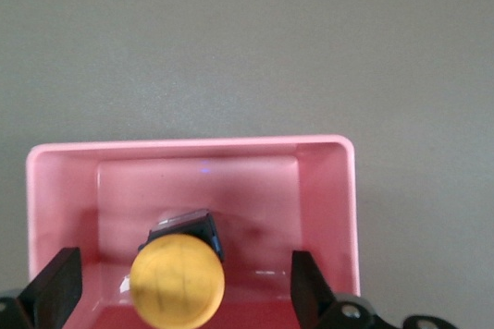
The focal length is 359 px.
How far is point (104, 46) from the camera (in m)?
0.23
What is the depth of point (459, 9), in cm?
23.2
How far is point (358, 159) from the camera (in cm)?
22.7
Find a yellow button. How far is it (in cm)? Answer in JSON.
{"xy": [178, 281], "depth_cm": 14.2}
